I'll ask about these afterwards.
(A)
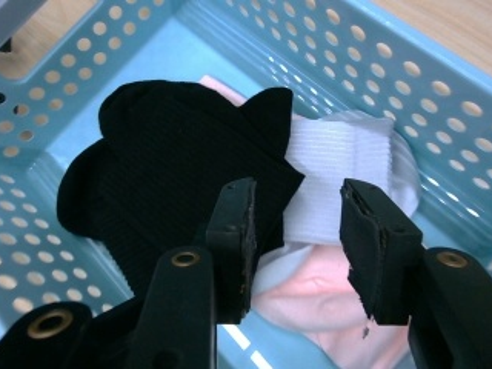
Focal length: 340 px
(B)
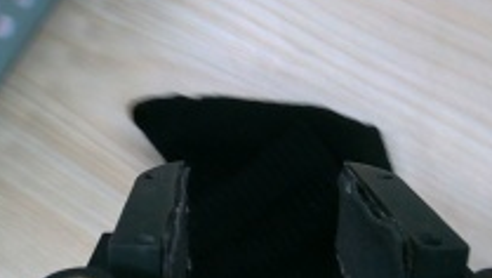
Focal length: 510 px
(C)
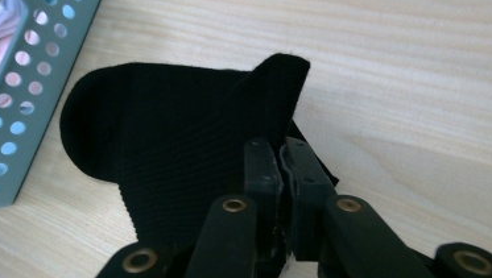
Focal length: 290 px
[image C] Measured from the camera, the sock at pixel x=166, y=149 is 7.1in away.
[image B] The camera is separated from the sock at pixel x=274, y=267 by 7.5in.
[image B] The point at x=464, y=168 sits 8.0in from the camera.
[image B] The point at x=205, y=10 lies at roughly 8.7in from the camera.
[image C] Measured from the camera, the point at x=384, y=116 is 6.5in away.
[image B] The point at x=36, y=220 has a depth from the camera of 7.9in.
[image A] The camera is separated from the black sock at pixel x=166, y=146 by 7.8in.
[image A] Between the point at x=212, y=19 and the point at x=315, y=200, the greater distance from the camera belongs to the point at x=212, y=19.
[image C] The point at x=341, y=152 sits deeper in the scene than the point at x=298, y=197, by 3.6in.
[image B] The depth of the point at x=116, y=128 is 8.2in.
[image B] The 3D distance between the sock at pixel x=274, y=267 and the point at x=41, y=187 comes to 3.9in.
